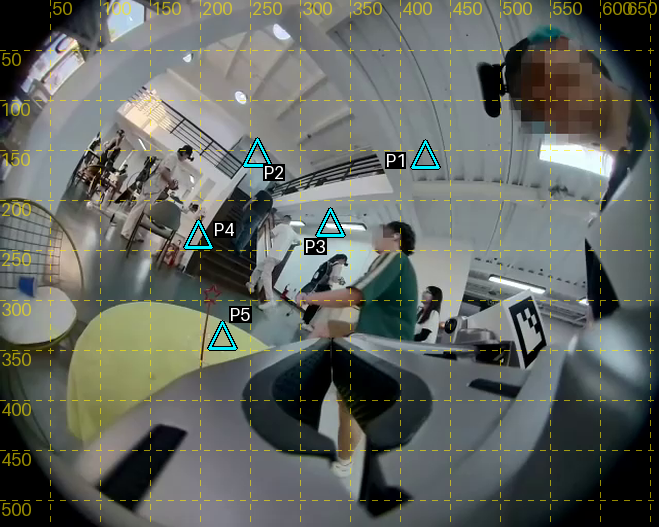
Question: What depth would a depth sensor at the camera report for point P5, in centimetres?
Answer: 48

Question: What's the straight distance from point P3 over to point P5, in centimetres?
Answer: 333

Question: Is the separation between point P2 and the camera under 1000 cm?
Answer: yes

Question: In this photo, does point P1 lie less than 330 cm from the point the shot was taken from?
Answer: yes

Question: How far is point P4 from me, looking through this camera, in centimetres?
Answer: 183

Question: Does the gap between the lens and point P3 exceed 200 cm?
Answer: yes

